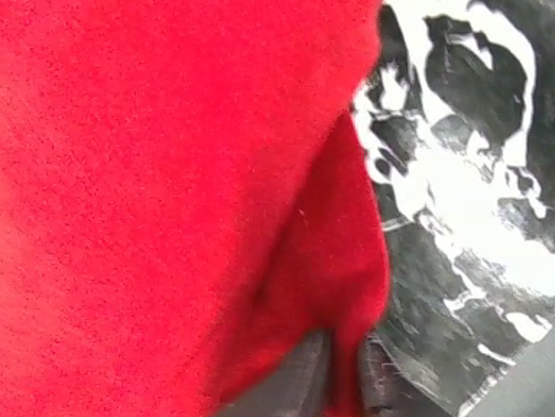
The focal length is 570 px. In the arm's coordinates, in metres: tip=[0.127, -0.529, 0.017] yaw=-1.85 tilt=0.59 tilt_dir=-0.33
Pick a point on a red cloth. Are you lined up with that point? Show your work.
Red cloth: at (130, 209)
Where the gripper would land: (341, 349)
Error right in the image: about -0.050 m
Error up in the image: about 0.038 m
Image right, in the arm's axes = (cos(yaw), sin(yaw)) = (cos(-1.85), sin(-1.85)) = (-0.276, -0.961)
Image up, in the arm's axes = (-sin(yaw), cos(yaw)) = (0.961, -0.276)
Move = error right * image right + error up * image up = -0.050 * (-0.276, -0.961) + 0.038 * (0.961, -0.276) = (0.050, 0.038) m
Goal = tip + move = (0.127, -0.529) + (0.050, 0.038) = (0.177, -0.491) m
Length of the move = sqrt(0.050^2 + 0.038^2) = 0.063 m
Lined up (within 0.02 m)? 0.063 >= 0.02, so no
